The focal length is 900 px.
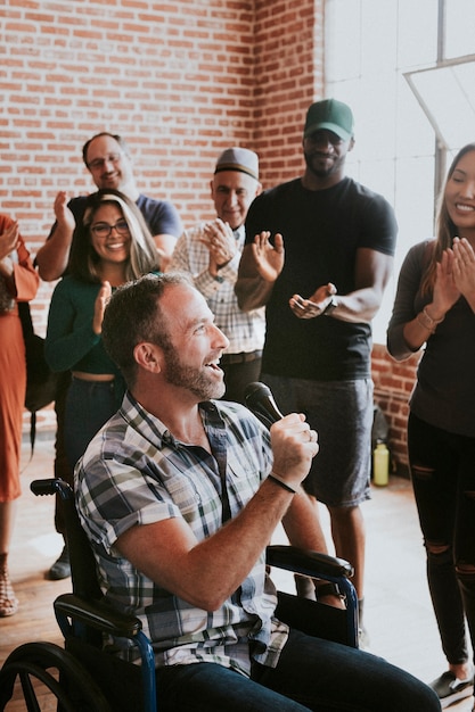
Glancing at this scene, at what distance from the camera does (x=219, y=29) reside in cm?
609

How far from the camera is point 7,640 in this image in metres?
3.06

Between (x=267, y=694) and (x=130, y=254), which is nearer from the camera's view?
(x=267, y=694)

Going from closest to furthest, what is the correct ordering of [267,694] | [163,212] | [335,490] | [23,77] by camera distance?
[267,694]
[335,490]
[163,212]
[23,77]

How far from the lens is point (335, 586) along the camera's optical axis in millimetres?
2076

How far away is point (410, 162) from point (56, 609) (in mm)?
3953

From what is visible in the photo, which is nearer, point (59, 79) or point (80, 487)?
point (80, 487)

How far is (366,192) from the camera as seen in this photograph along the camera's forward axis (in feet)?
9.73

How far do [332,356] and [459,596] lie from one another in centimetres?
83

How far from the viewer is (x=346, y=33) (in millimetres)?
5492

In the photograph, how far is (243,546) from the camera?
157 centimetres

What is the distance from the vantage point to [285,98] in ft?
19.4

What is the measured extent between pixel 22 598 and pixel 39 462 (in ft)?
6.40

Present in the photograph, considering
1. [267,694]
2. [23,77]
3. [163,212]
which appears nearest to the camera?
[267,694]

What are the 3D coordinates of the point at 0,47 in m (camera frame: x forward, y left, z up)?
(5.41, 1.42, 1.85)

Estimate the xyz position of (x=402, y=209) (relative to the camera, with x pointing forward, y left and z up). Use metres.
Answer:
(5.18, -0.95, 0.84)

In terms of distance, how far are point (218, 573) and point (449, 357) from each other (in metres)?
1.19

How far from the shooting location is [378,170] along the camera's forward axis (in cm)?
534

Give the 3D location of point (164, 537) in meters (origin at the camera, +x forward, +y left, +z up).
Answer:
(1.58, 0.13, -0.32)

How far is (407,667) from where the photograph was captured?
9.39 ft

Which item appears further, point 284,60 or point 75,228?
point 284,60

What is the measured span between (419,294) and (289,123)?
3511 millimetres

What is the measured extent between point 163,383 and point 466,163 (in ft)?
3.92
